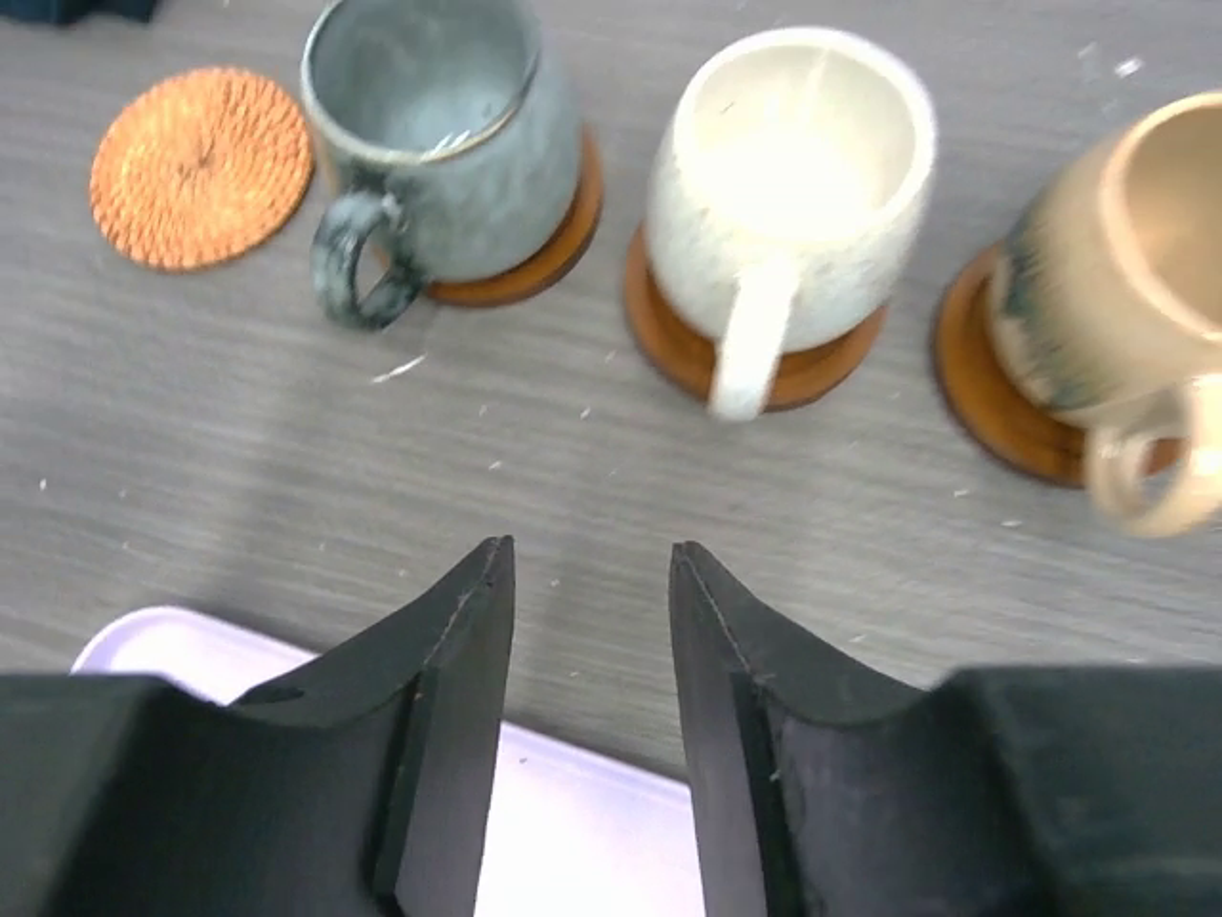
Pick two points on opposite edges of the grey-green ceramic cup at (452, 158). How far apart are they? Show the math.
Real size ~ 9.0 cm
Endpoints: (323, 166), (579, 152)
Size in pixels = sqrt((579 - 323)**2 + (166 - 152)**2) = 256 px
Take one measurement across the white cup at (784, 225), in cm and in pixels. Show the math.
Real size ~ 8.6 cm
Endpoints: (654, 171), (897, 272)
Size in pixels = sqrt((897 - 654)**2 + (272 - 171)**2) = 263 px
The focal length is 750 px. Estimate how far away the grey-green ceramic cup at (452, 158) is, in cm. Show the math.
Distance from the camera = focal length * real size / size in pixels = 750 * 9.0 / 256 = 26.4 cm
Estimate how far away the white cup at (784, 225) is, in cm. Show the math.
Distance from the camera = focal length * real size / size in pixels = 750 * 8.6 / 263 = 24.5 cm
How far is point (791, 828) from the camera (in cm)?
5.8
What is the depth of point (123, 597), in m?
0.302
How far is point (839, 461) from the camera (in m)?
0.299
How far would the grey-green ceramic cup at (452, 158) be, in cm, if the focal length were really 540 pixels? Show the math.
Distance from the camera = focal length * real size / size in pixels = 540 * 9.0 / 256 = 19.0 cm
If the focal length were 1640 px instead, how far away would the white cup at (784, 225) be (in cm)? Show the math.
Distance from the camera = focal length * real size / size in pixels = 1640 * 8.6 / 263 = 53.6 cm
